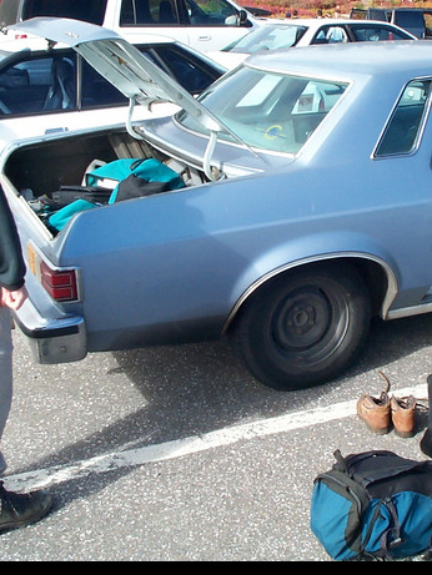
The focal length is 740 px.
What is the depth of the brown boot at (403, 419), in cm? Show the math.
Opposite edges: (403, 397), (405, 438)
True span ~ 17.7 cm
Span in the image = sqrt((405 - 403)**2 + (438 - 397)**2) = 41 px
Distance = focal length * true span / span in the image = 740 * 17.7 / 41 = 319.5 cm
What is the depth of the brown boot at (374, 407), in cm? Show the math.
Opposite edges: (379, 371), (381, 435)
True span ~ 27.6 cm
Span in the image = sqrt((381 - 379)**2 + (435 - 371)**2) = 64 px
Distance = focal length * true span / span in the image = 740 * 27.6 / 64 = 319.1 cm
